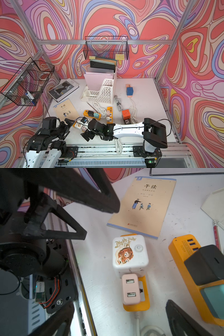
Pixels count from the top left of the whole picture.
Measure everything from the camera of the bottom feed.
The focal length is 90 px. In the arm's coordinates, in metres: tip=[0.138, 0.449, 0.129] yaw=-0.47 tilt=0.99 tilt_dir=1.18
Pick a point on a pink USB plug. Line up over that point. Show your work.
Pink USB plug: pixel (131, 289)
Spot straight below the gripper: (126, 307)
Error right in the picture ≈ 0.010 m
Error up in the picture ≈ 0.022 m
Picture right, in the arm's axes = (cos(yaw), sin(yaw)) = (cos(-0.47), sin(-0.47)) = (0.892, -0.453)
Picture up, in the arm's axes = (-sin(yaw), cos(yaw)) = (0.453, 0.892)
Move = error right · picture right + error up · picture up = 0.010 · (0.892, -0.453) + 0.022 · (0.453, 0.892) = (0.019, 0.015) m
Target = tip + move = (0.138, 0.449) + (0.019, 0.015) = (0.157, 0.464) m
Length of the move = √(0.019² + 0.015²) = 0.024 m
Lined up already (within 0.02 m)? 0.024 ≥ 0.02, so no
